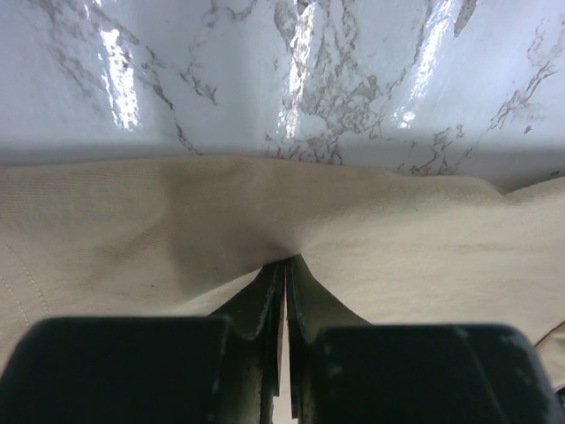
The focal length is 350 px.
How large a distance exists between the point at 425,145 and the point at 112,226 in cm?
11.3

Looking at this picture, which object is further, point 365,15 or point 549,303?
point 549,303

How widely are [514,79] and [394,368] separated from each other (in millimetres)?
122

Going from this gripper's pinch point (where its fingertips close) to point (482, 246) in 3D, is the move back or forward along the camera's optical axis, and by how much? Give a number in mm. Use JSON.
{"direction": "forward", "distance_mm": 26}

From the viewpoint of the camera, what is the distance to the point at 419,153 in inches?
5.06

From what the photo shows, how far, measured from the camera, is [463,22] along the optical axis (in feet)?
0.321

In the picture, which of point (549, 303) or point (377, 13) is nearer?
point (377, 13)

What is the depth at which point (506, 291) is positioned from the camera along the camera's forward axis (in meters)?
0.226

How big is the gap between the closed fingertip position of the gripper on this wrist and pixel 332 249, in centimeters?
2.2

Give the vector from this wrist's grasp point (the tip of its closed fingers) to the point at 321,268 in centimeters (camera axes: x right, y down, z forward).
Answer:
(1.8, 0.7, 1.2)

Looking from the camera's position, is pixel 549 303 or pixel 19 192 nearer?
pixel 19 192

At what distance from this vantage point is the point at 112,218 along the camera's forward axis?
112 millimetres

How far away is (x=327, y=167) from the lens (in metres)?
0.123

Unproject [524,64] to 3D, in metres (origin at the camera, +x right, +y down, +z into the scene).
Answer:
(0.078, -0.049, 0.112)

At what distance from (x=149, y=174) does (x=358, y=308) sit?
0.460 feet

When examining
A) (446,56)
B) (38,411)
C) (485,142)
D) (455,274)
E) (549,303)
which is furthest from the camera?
(549,303)

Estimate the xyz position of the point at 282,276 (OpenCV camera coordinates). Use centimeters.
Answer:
(-0.2, 2.1, 11.7)

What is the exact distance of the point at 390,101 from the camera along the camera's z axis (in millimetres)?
111

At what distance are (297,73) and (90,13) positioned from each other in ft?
0.170

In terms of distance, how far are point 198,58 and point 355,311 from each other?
0.523ft

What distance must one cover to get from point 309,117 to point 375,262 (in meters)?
0.089

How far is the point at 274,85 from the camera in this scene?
99 millimetres

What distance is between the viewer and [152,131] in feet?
0.327

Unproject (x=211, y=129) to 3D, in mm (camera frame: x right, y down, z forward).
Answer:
(-23, -25, 103)

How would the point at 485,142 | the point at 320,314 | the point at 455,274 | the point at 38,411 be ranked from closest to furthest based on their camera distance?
the point at 38,411 → the point at 320,314 → the point at 485,142 → the point at 455,274

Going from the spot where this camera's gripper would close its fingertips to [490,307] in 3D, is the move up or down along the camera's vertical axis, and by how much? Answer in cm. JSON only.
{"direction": "down", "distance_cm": 4.7}

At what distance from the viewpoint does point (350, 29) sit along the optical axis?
9.2 centimetres
